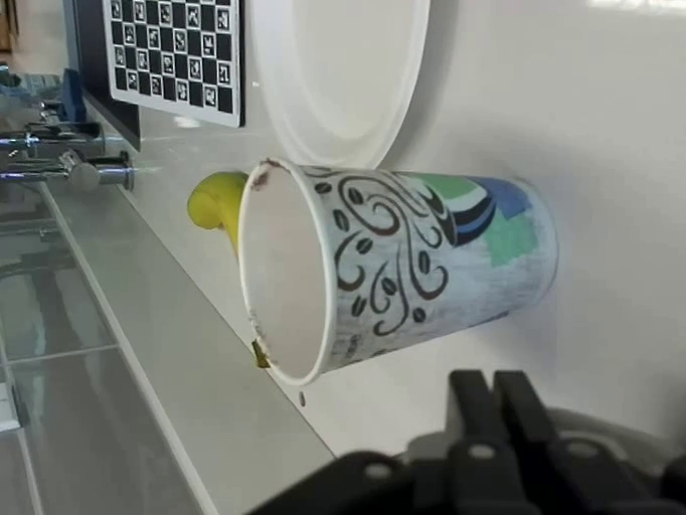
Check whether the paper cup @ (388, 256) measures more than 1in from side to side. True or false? true
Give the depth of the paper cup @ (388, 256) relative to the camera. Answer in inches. 10.0in
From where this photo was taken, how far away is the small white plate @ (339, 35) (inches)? 17.3in
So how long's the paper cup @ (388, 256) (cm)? 12.6cm
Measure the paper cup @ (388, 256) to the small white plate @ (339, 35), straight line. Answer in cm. 24.1cm
